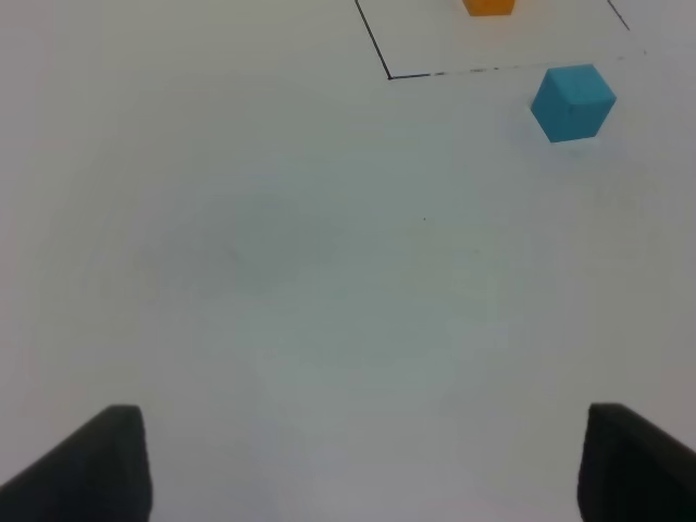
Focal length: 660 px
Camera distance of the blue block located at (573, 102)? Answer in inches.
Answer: The blue block located at (573, 102) sits about 18.6 inches away.
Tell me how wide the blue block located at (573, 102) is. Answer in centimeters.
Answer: Best guess: 6.2 centimeters.
